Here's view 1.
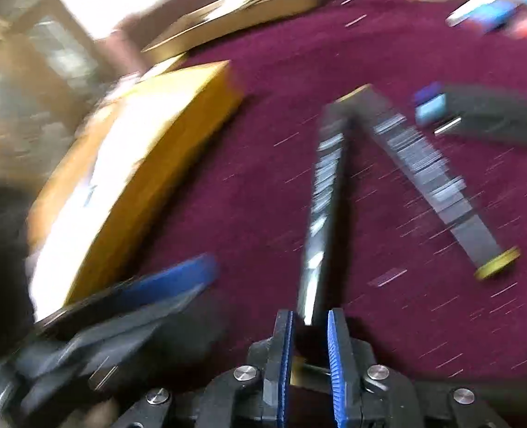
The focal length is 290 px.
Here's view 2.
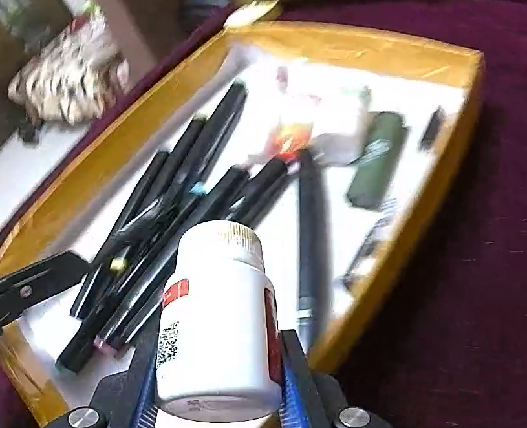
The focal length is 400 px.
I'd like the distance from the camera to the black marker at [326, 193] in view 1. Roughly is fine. Roughly 6 inches from the viewpoint.
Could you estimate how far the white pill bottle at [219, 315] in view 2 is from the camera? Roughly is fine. Estimated at 4 inches.
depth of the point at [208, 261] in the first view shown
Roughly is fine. The camera is 7 inches from the point at [208, 261] in the first view shown.
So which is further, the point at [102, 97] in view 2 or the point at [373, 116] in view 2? It's the point at [102, 97] in view 2.
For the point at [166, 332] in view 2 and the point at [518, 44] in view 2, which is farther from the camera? It's the point at [518, 44] in view 2.
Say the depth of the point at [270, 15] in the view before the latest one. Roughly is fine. Approximately 14 inches.
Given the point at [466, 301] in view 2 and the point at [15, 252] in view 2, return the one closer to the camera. That would be the point at [466, 301] in view 2.
